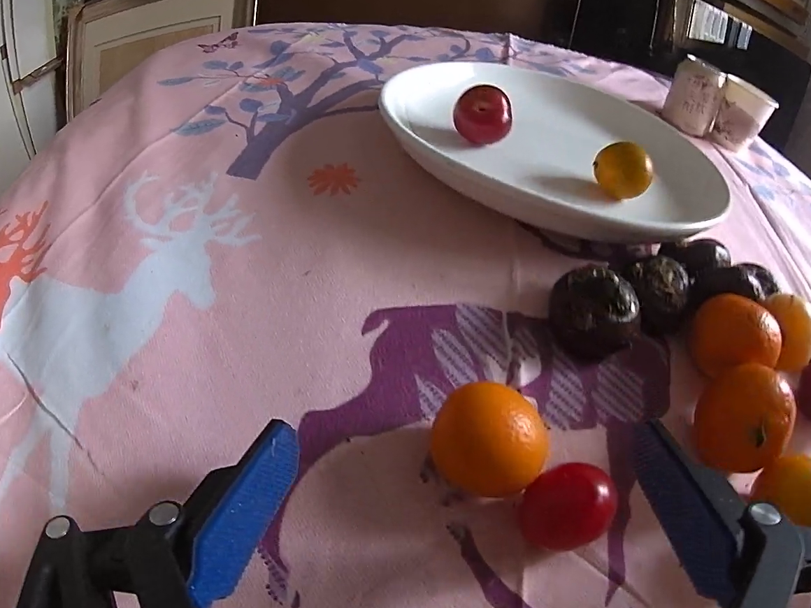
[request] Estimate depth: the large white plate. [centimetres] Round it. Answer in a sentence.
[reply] From where the picture was taken, the large white plate is about 26 centimetres away.
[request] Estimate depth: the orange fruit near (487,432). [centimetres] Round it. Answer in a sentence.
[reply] From where the picture was taken, the orange fruit near (487,432) is about 12 centimetres away.
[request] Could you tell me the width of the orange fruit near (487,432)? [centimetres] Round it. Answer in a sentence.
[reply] The span of the orange fruit near (487,432) from edge to edge is 3 centimetres.
